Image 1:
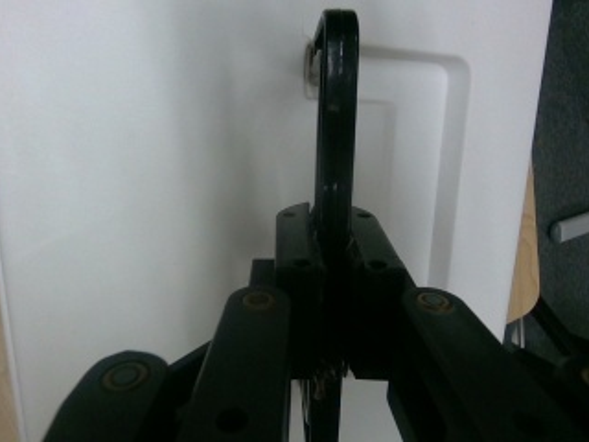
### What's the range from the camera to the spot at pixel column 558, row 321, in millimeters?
About 1223 millimetres

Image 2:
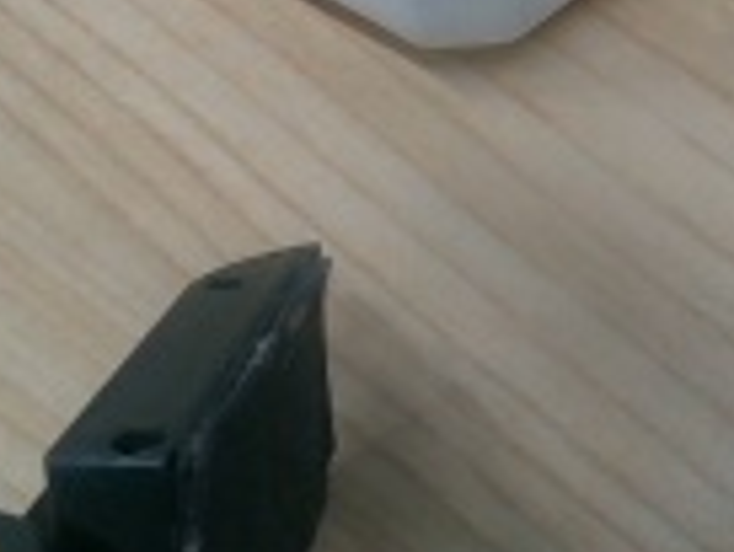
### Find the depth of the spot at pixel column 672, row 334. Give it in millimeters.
About 112 millimetres

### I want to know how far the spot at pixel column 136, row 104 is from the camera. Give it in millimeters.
About 134 millimetres

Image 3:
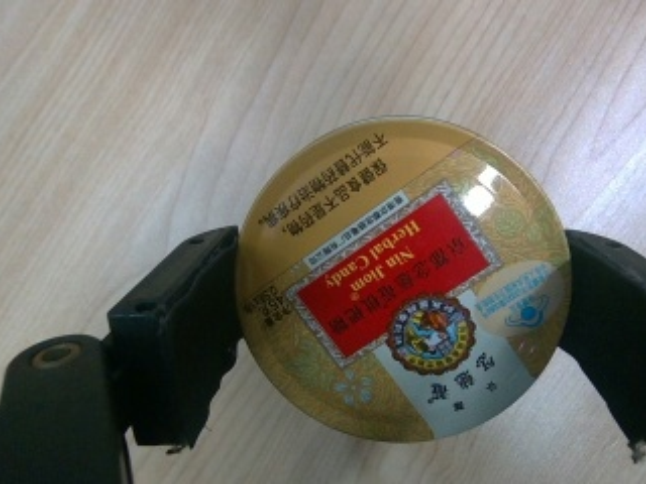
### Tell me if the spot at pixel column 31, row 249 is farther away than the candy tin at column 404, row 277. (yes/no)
Yes

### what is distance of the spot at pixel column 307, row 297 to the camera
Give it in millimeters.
About 89 millimetres

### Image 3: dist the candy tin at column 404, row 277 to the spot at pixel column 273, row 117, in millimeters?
About 108 millimetres

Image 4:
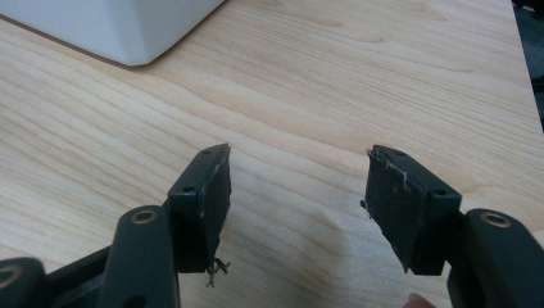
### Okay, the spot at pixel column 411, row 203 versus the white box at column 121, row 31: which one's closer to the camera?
The spot at pixel column 411, row 203

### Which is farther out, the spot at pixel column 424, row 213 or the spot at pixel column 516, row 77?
The spot at pixel column 516, row 77

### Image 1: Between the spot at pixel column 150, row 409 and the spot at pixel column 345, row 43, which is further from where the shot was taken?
The spot at pixel column 345, row 43

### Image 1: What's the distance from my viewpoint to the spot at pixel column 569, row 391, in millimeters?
About 57 millimetres

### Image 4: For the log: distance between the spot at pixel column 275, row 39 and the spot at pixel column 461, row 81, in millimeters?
About 130 millimetres

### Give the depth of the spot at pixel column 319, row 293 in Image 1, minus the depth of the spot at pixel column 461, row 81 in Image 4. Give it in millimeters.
-110 millimetres

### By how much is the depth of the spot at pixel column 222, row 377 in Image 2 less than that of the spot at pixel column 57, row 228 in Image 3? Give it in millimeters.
115 millimetres

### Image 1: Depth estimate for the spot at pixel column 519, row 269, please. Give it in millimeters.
About 432 millimetres

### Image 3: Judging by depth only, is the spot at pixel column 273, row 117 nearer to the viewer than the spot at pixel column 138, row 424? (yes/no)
No

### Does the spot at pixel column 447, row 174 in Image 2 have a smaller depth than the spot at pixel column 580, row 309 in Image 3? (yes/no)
No

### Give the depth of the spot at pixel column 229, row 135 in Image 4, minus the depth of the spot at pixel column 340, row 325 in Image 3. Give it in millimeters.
49 millimetres

